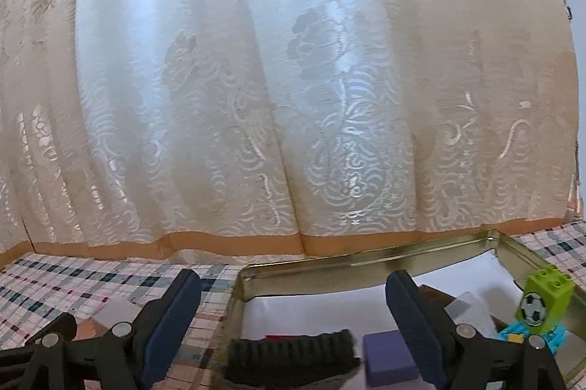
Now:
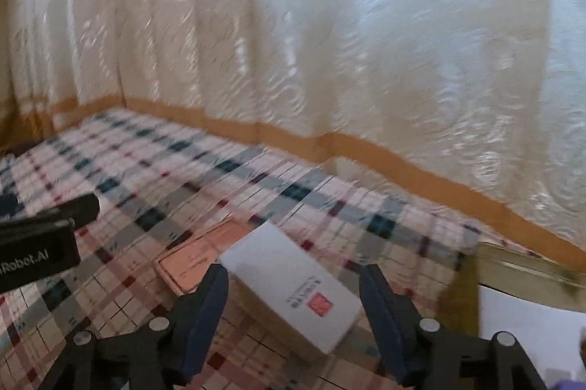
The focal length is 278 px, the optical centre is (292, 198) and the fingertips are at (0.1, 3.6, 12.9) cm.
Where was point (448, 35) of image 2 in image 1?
[203, 139]
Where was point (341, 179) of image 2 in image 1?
[184, 265]
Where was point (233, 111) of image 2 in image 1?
[103, 238]
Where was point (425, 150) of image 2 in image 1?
[223, 223]
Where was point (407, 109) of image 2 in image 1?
[201, 200]
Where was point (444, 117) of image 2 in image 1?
[221, 196]
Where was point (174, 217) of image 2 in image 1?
[78, 315]
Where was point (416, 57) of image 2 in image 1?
[192, 162]
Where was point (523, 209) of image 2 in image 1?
[316, 230]
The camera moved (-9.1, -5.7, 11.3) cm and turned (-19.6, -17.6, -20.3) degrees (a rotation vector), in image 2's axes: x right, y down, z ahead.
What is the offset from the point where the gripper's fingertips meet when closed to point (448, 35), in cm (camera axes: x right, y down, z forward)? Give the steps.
Same point in image 1: (203, 139)
Lens distortion: too large to triangulate
Estimated depth ≈ 16.7 cm
Right of the camera ≈ 12.5 cm
Down from the camera ≈ -13.0 cm
Offset = (right, down, depth) − fingertips = (12.5, -13.0, 16.7) − (0.1, 3.6, 12.9) = (12.4, -16.6, 3.8) cm
Between the fingers? no
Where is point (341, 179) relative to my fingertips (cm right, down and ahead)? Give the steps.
Same point in image 1: (184, 265)
Lens distortion: too large to triangulate
Estimated depth ≈ 28.6 cm
Right of the camera = (x − centre x) × depth / focal length = (341 − 292) × 28.6 / 278 = 5.0 cm
Down from the camera = (y − centre y) × depth / focal length = (179 − 198) × 28.6 / 278 = -2.0 cm
Offset = (right, down, depth) − fingertips = (5.0, -2.0, 28.6) − (0.1, 3.6, 12.9) = (4.9, -5.6, 15.7) cm
Between the fingers? no
